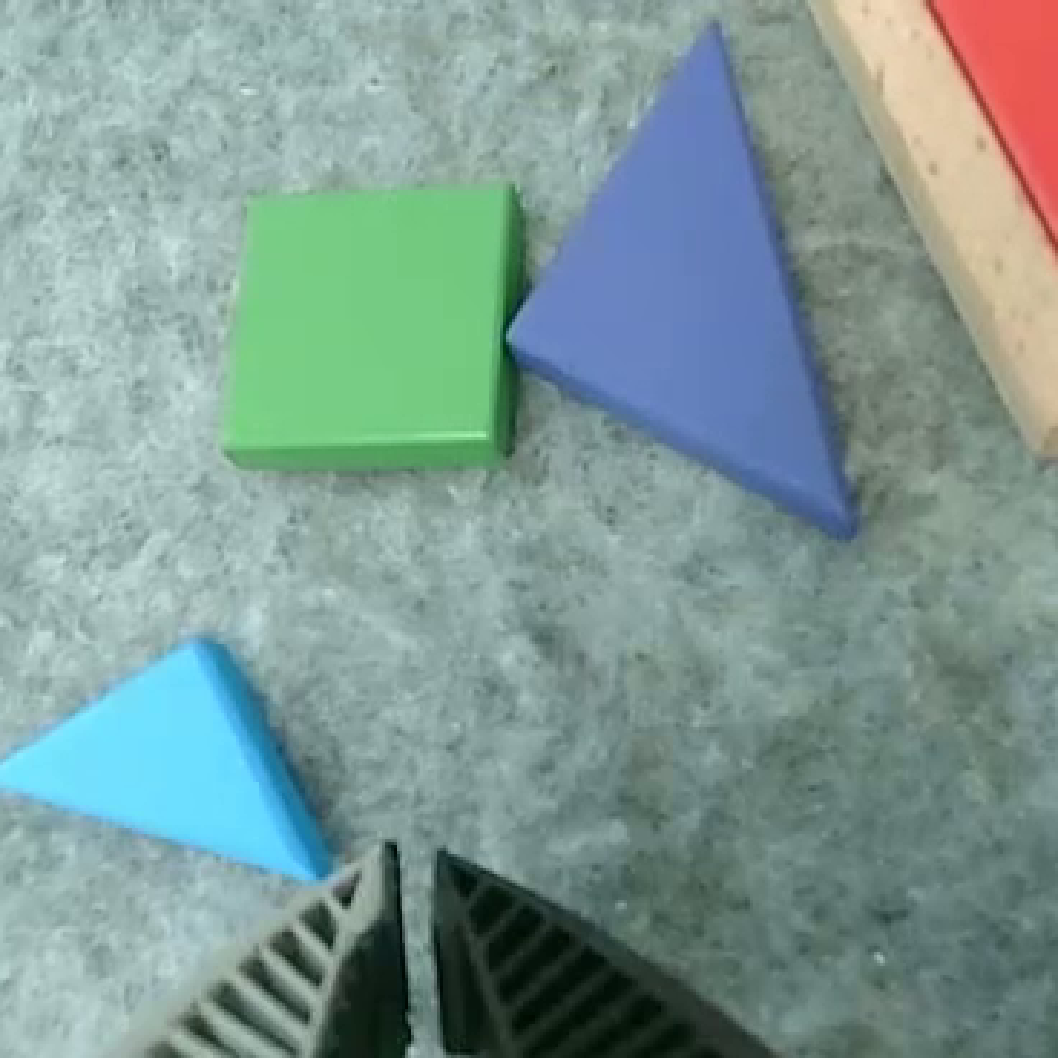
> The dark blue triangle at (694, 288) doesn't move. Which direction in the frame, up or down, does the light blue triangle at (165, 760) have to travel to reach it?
up
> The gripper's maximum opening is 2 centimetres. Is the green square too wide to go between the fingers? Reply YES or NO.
YES
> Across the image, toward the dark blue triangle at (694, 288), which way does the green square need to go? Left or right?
right
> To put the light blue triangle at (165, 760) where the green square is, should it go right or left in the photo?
right
